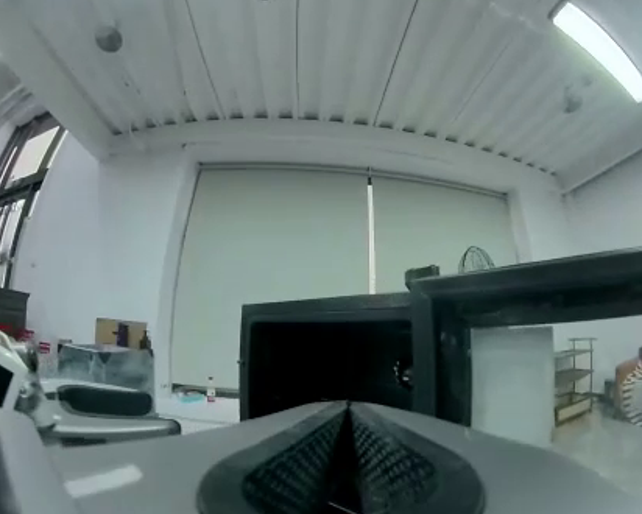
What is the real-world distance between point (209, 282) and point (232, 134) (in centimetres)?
139.1

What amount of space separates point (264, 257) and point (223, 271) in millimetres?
377

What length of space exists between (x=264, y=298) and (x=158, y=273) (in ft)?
3.06

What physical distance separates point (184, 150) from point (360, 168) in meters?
1.80

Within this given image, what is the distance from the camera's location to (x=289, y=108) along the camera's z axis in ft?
6.80

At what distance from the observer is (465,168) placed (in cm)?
221.9

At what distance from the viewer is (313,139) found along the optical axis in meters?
2.13

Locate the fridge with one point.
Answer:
(323, 357)

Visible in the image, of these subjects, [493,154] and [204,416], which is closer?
[204,416]

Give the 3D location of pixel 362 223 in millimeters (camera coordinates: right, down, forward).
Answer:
(383, -320, 2193)

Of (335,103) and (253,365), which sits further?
(335,103)

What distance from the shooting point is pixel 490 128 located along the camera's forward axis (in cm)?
192.2

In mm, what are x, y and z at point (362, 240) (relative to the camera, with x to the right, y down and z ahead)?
(376, -154, 2140)

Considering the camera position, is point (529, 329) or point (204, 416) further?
point (204, 416)

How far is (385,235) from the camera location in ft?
7.10

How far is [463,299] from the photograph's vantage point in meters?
0.16

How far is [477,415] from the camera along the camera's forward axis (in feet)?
0.48

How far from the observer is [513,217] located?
2245mm
